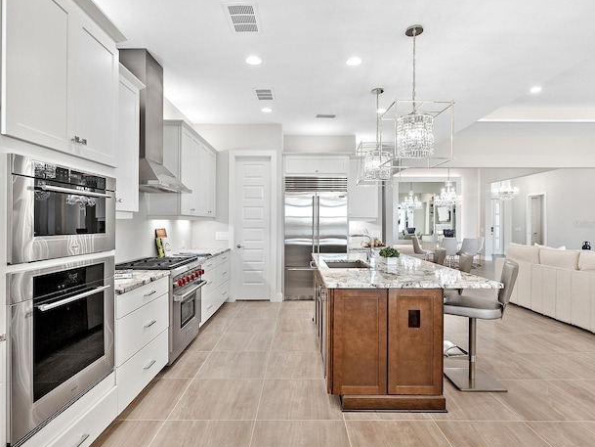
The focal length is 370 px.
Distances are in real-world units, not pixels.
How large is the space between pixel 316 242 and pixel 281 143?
170 centimetres

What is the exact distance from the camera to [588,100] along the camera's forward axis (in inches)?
206

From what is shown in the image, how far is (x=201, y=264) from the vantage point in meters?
4.29

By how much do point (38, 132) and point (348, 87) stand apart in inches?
136

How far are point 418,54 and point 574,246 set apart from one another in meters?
9.02

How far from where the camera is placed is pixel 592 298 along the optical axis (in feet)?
13.4

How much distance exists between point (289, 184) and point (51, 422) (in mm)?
4676

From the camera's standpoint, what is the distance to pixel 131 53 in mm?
3426

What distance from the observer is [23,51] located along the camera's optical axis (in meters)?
1.53

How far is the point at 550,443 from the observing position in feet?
6.95

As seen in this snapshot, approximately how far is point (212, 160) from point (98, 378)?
3.99m

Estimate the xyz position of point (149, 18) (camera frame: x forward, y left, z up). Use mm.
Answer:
(2896, 1164, 1619)

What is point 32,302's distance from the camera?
5.11ft

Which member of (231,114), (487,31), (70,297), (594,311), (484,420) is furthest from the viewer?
(231,114)

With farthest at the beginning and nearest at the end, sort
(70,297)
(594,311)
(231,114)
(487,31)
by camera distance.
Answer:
(231,114)
(594,311)
(487,31)
(70,297)

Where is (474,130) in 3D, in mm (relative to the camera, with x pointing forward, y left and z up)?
(6647, -3208, 1683)

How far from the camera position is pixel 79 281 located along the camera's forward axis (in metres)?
1.88

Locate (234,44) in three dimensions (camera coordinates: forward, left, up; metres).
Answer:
(3.30, 0.56, 1.61)

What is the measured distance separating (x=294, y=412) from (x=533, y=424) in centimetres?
152

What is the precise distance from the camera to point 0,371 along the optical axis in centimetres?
141

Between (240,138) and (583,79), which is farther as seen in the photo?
(240,138)

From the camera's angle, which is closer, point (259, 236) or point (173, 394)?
point (173, 394)

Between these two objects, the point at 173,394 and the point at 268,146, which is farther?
the point at 268,146
